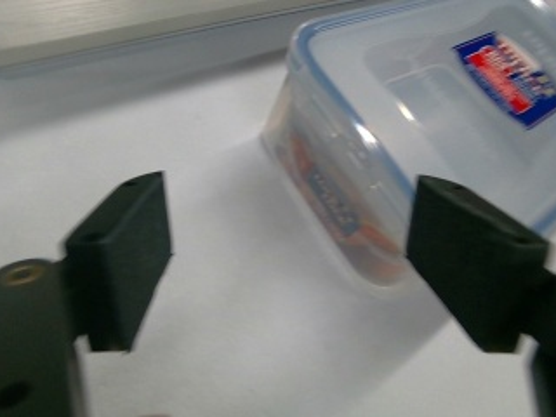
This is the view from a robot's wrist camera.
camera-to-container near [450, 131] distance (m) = 0.15
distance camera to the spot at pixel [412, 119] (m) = 0.15
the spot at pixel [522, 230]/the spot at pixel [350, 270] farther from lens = spot at pixel [350, 270]
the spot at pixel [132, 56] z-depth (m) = 0.21
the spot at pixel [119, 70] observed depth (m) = 0.20
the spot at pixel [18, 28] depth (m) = 0.18
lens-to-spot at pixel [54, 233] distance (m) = 0.15
